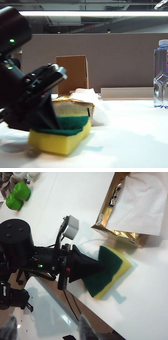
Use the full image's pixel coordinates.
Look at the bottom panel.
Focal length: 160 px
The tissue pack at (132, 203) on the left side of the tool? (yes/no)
no
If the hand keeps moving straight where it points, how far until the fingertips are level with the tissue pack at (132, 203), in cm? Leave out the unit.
22
